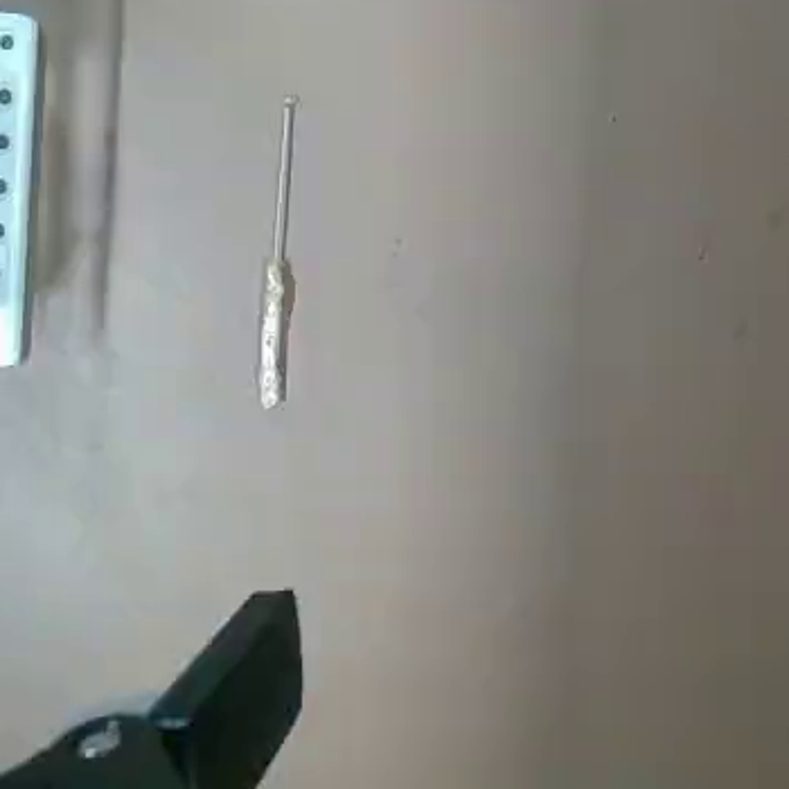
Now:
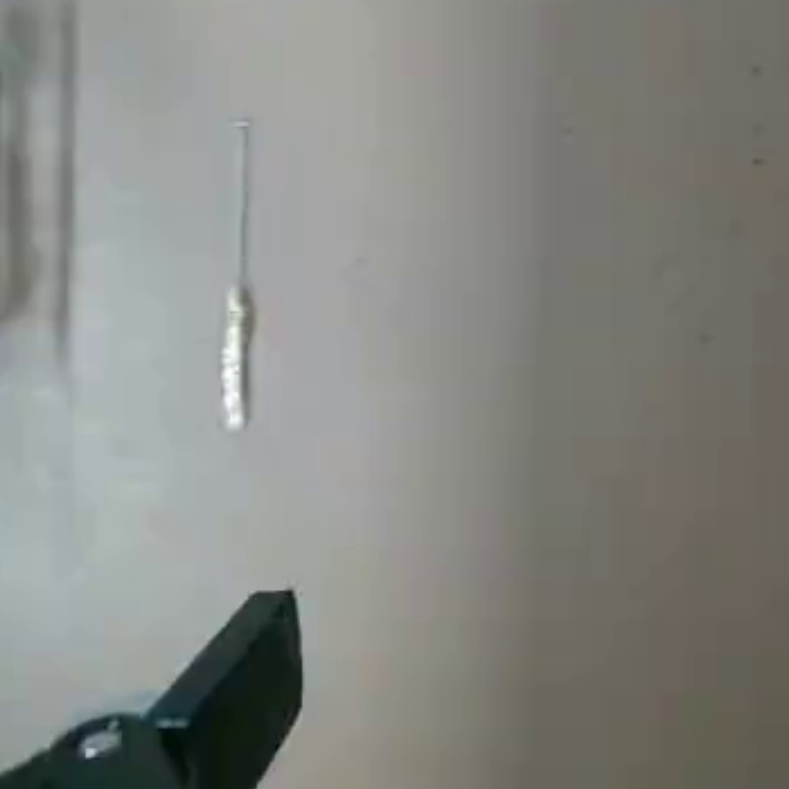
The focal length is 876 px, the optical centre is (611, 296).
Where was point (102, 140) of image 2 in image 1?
[147, 113]
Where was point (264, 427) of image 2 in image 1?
[298, 406]
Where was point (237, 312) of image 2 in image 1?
[277, 288]
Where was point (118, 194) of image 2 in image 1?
[161, 168]
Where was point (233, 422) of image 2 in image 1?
[267, 401]
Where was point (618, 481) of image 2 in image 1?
[650, 473]
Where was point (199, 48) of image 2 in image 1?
[248, 24]
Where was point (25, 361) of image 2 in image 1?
[61, 332]
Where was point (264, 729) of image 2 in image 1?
on the gripper
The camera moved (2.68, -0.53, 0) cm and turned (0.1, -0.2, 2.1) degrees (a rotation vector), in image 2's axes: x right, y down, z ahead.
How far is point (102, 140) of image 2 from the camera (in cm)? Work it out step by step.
In image 1: (147, 113)
Lens distortion: small
With the camera's turn undone = (147, 113) rotated by (-0.1, 0.2, -2.1) degrees = (145, 132)
Shift in x = 145 − 102 = 43 px
Pixels from centre = 145 − 611 = -466 px
Depth = (focal length × move right − pixels from centre × move ahead) / shift = (876 × 2.68 − (-466) × 0) / 43 = (2347.68 − 0) / 43 = 2347.68 / 43 = 54.6 cm
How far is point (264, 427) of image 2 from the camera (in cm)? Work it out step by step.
In image 1: (298, 406)
Lens distortion: small
With the camera's turn undone = (298, 406) rotated by (-0.1, 0.2, -2.1) degrees = (306, 419)
Shift in x = 306 − 264 = 42 px
Pixels from centre = 306 − 611 = -305 px
Depth = (focal length × move right − pixels from centre × move ahead) / shift = (876 × 2.68 − (-305) × 0) / 42 = (2347.68 − 0) / 42 = 2347.68 / 42 = 55.9 cm
